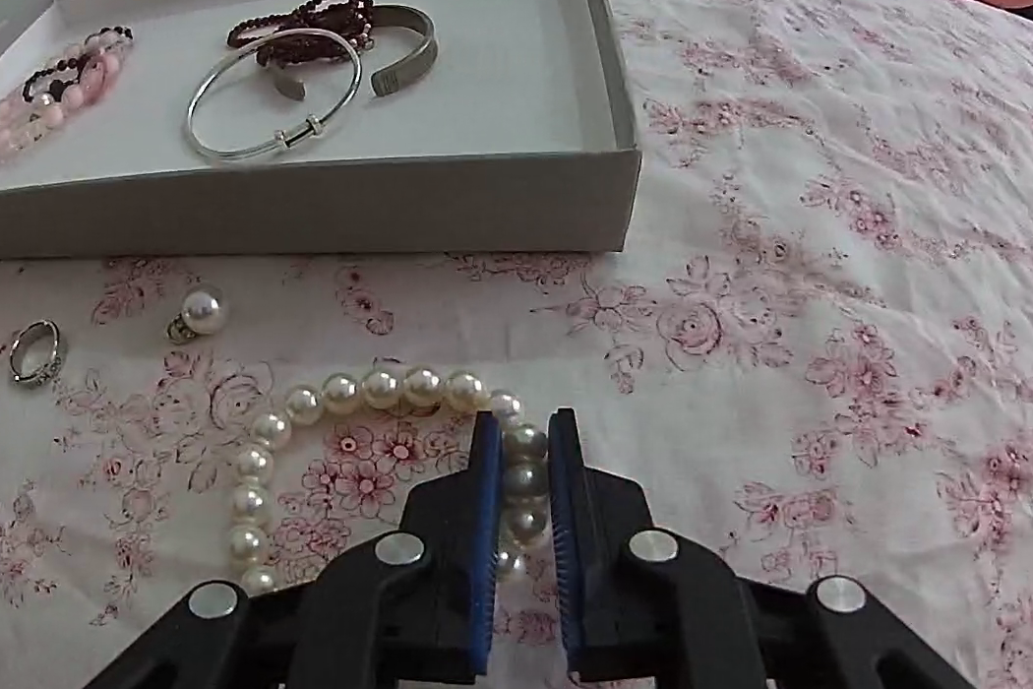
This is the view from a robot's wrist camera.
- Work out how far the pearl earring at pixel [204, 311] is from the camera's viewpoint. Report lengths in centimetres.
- 14.0 cm
